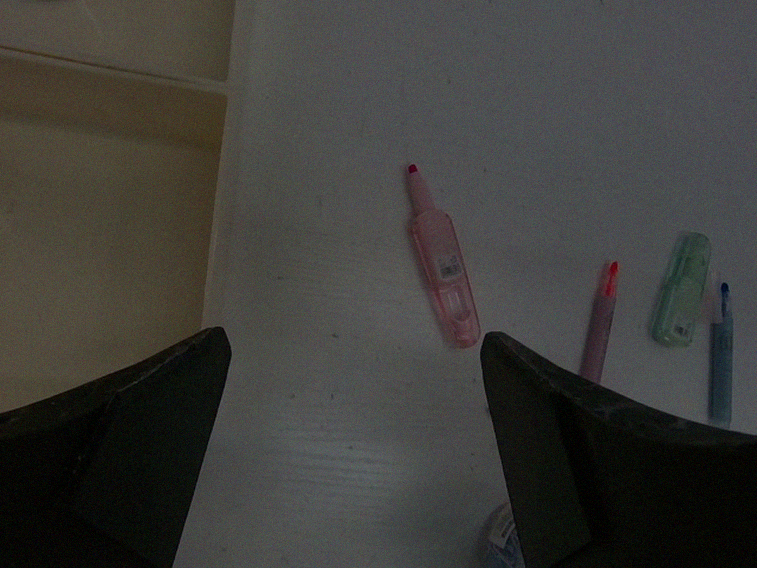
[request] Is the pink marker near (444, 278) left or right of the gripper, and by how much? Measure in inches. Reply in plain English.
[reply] The side offset from the fingertips to the pink marker near (444, 278) works out to 2.0 inches to the right.
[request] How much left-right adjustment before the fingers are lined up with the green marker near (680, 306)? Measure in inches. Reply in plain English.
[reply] To line the gripper up with the green marker near (680, 306), it needs to move 8.8 inches to the right.
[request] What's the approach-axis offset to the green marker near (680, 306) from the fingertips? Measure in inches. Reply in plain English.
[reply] Counting only the direction the gripper points, the green marker near (680, 306) is ahead of the jaw tips by 4.5 inches.
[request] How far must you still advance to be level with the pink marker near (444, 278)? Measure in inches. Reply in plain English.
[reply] Along the gripper's pointing direction, the pink marker near (444, 278) lies ahead of the fingertips by 4.1 inches.
